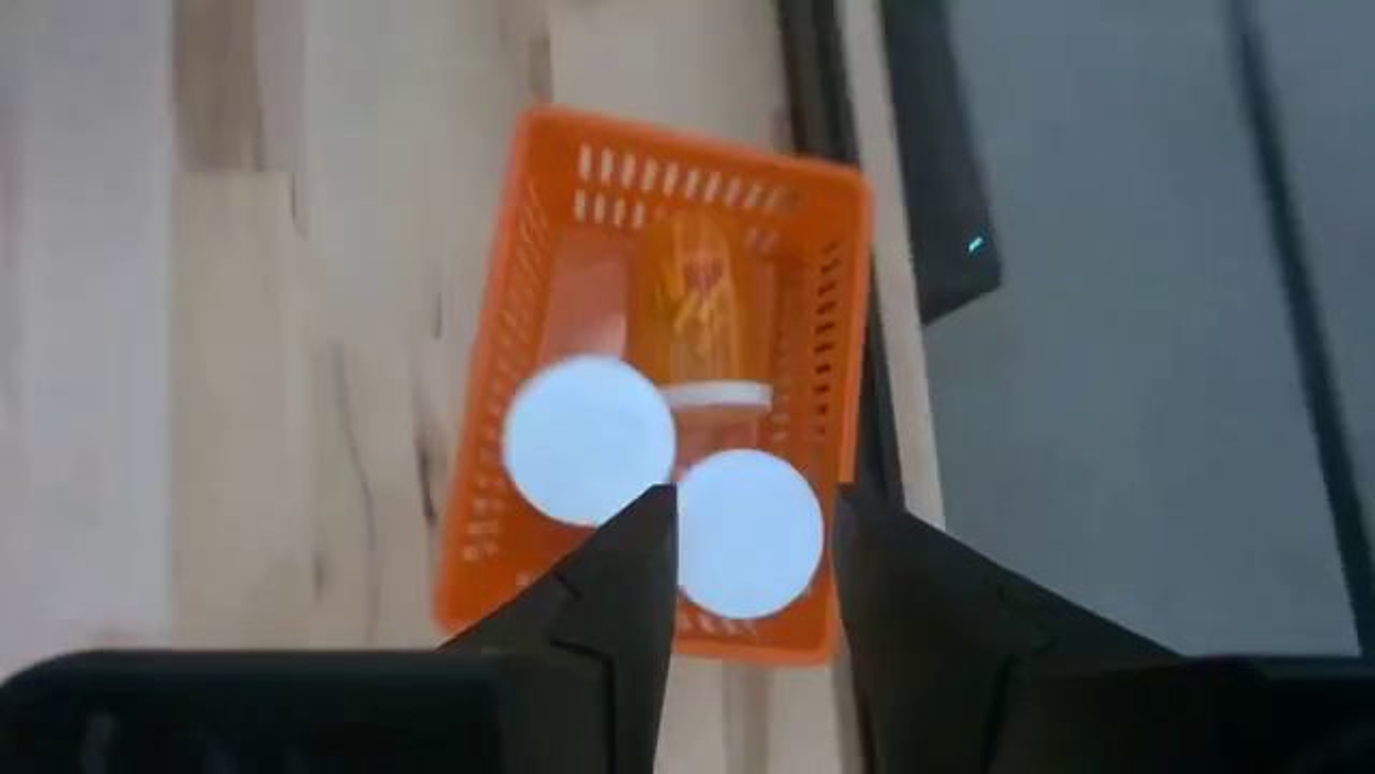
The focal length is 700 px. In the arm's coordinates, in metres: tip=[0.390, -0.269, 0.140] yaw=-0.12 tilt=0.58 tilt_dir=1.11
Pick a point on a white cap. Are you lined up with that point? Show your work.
White cap: pixel (589, 439)
Spot straight below the gripper: (630, 516)
Offset right in the picture ~ -0.021 m
Offset up in the picture ~ 0.020 m
Picture right, in the arm's axes = (cos(yaw), sin(yaw)) = (cos(-0.12), sin(-0.12)) = (0.993, -0.120)
Picture up, in the arm's axes = (-sin(yaw), cos(yaw)) = (0.120, 0.993)
Move = offset right * picture right + offset up * picture up = -0.021 * (0.993, -0.120) + 0.020 * (0.120, 0.993) = (-0.018, 0.022) m
New position = tip + move = (0.390, -0.269) + (-0.018, 0.022) = (0.372, -0.247) m
Distance to move = sqrt((-0.018)**2 + 0.022**2) = 0.028 m
Lined up (within 0.02 m)? 0.028 >= 0.02, so no
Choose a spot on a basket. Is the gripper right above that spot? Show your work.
Basket: pixel (604, 173)
Spot straight below the gripper: (630, 516)
Offset right in the picture ~ -0.016 m
Offset up in the picture ~ 0.111 m
Picture right, in the arm's axes = (cos(yaw), sin(yaw)) = (cos(-0.12), sin(-0.12)) = (0.993, -0.120)
Picture up, in the arm's axes = (-sin(yaw), cos(yaw)) = (0.120, 0.993)
Move = offset right * picture right + offset up * picture up = -0.016 * (0.993, -0.120) + 0.111 * (0.120, 0.993) = (-0.003, 0.112) m
New position = tip + move = (0.390, -0.269) + (-0.003, 0.112) = (0.387, -0.157) m
Distance to move = sqrt((-0.003)**2 + 0.112**2) = 0.112 m
Lined up (within 0.02 m)? 0.112 >= 0.02, so no
